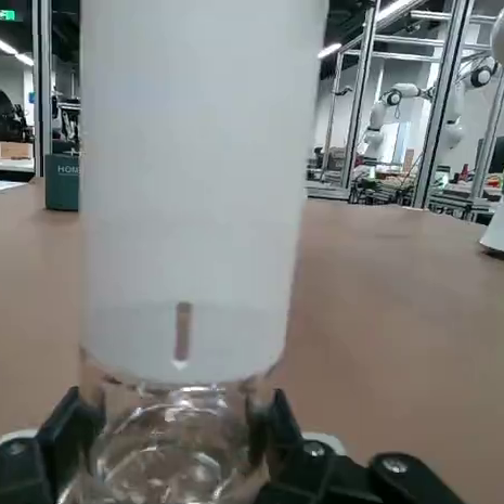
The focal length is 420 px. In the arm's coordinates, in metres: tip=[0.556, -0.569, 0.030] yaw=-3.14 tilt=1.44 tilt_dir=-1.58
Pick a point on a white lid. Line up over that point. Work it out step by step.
White lid: at (199, 184)
Where the gripper would land: (174, 483)
Gap right in the image: about 0.003 m
Gap up in the image: about -0.035 m (as if seen from straight overhead; perspective puts the point's pixel above the landing spot)
Image right, in the arm's axes = (cos(yaw), sin(yaw)) = (cos(-3.14), sin(-3.14)) = (-1.000, -0.002)
Image up, in the arm's axes = (-sin(yaw), cos(yaw)) = (0.002, -1.000)
Move = gap right * image right + gap up * image up = 0.003 * (-1.000, -0.002) + (-0.035) * (0.002, -1.000) = (-0.003, 0.035) m
Goal = tip + move = (0.556, -0.569) + (-0.003, 0.035) = (0.553, -0.534) m
Length of the move = sqrt((-0.003)^2 + 0.035^2) = 0.035 m
Lined up to begin with (within 0.02 m)? 0.035 >= 0.02, so no
